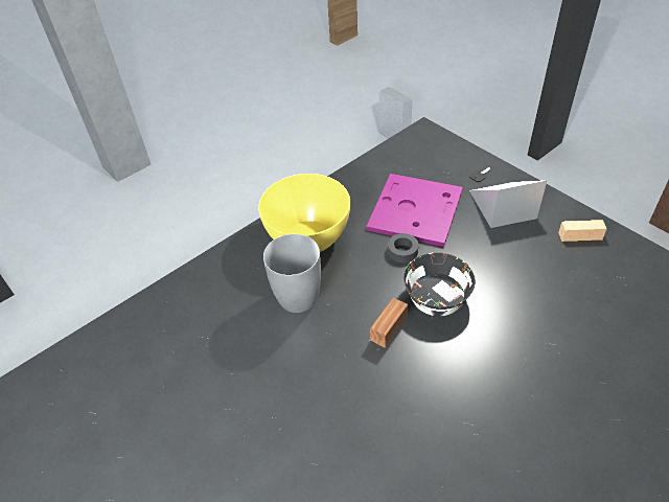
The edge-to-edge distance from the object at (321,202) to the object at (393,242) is 8.0cm.
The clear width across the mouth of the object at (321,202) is 15.3cm.
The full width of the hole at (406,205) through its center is 3.3cm.
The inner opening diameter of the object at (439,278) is 11.1cm.
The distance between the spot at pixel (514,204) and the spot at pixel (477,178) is 14.0cm.
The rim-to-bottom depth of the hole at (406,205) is 0.6cm.
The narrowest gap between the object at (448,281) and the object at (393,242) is 3.5cm.
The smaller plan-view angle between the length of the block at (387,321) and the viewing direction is 37 degrees.
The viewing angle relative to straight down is 43 degrees.
